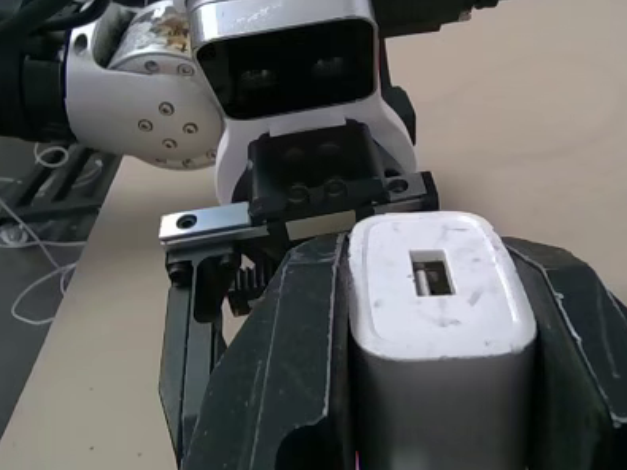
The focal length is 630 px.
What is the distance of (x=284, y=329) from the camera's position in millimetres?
69

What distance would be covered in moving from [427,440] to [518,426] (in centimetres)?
1.1

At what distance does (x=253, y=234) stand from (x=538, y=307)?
0.099 m

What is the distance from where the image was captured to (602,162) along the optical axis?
0.298m

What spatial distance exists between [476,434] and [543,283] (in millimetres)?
20

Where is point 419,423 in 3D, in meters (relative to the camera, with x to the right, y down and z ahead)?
(0.012, 0.021, 0.072)

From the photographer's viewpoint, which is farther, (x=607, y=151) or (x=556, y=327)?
(x=607, y=151)

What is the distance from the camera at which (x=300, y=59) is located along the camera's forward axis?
0.148m

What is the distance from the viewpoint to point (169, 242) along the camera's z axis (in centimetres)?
16.1

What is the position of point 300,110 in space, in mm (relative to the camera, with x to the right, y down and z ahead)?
(-3, -34, 172)

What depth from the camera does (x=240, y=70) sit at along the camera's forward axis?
0.149 metres

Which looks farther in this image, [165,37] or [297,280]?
[165,37]

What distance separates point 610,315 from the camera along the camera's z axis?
6.7 centimetres

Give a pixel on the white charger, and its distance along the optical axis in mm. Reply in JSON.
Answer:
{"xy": [437, 324], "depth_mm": 71}

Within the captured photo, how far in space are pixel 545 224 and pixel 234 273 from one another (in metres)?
0.154

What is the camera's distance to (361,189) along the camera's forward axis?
6.48 inches

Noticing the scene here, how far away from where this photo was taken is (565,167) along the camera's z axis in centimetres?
29.8

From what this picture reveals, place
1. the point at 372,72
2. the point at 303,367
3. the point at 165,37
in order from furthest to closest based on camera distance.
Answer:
the point at 165,37 > the point at 372,72 > the point at 303,367
